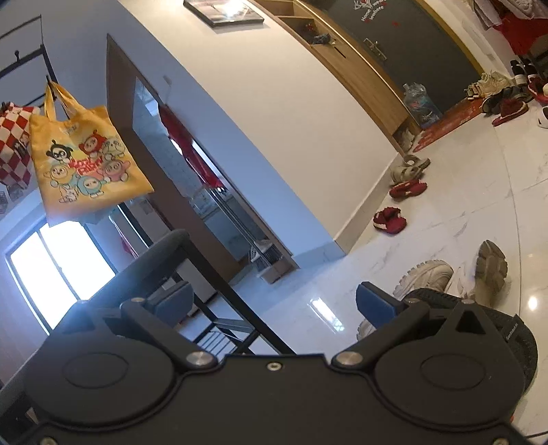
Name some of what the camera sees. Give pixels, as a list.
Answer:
- black rack (212, 274)

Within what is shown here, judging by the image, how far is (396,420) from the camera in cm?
3.4

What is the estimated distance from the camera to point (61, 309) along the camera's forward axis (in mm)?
2192

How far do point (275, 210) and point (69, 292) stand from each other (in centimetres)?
288.8

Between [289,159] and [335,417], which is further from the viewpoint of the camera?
[289,159]

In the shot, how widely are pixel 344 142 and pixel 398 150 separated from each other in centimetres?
55.7

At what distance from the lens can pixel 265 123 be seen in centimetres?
114.6

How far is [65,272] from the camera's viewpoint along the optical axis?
2369 mm

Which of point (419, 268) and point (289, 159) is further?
point (289, 159)

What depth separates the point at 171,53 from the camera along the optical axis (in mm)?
1036

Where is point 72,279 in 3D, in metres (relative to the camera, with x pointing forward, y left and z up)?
(2.395, 2.497, -0.686)

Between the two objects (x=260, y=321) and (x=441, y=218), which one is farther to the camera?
(x=441, y=218)

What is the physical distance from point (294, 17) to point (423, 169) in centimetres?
174.0

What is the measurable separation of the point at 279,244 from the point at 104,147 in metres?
1.009

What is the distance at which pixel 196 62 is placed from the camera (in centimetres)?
108.7

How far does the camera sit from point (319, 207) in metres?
1.134

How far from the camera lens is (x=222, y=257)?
106.80 inches

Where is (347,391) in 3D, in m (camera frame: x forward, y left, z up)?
(0.045, -0.016, -0.036)
